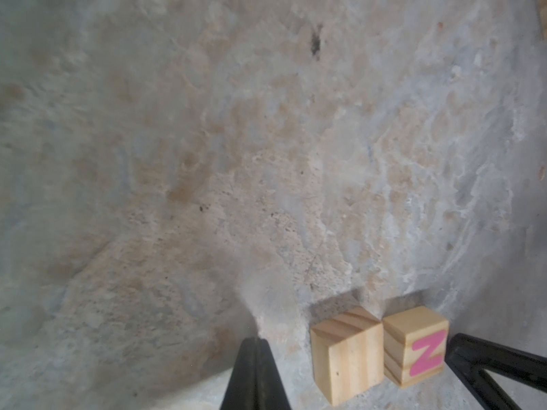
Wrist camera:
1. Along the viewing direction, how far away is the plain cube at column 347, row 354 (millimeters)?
99 millimeters
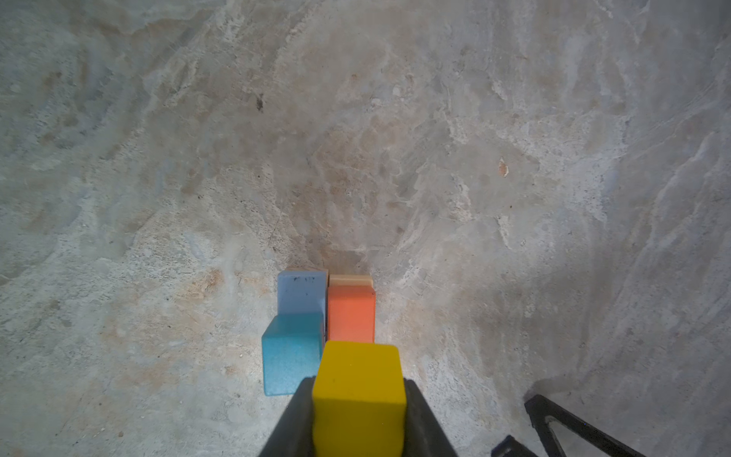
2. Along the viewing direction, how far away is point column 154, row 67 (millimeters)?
164 millimeters
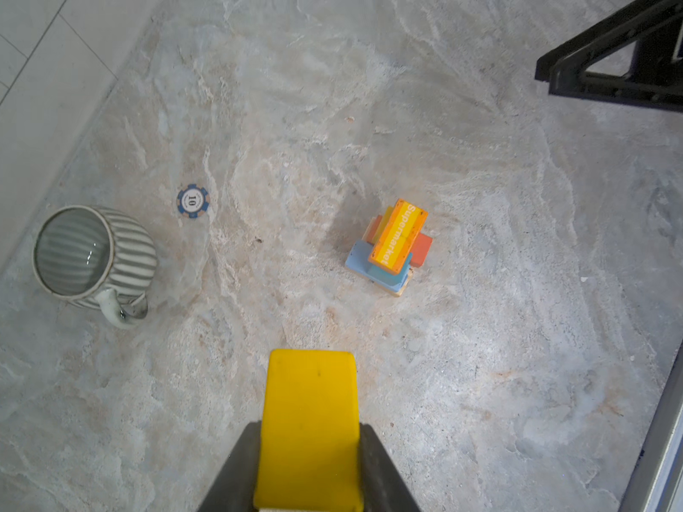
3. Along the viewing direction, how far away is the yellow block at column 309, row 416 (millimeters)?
83 millimeters
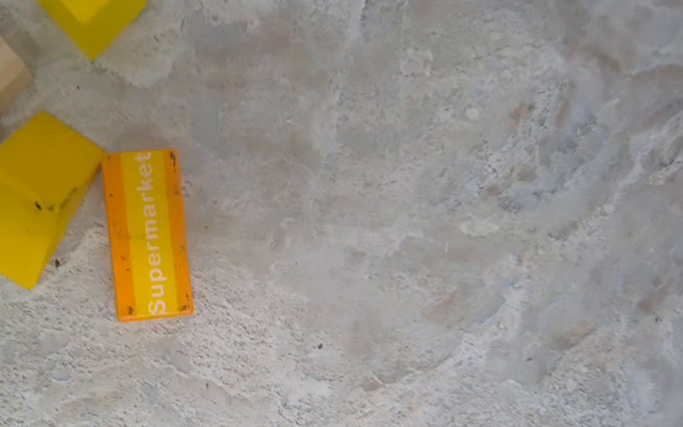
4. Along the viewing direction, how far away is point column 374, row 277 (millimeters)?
240 millimeters
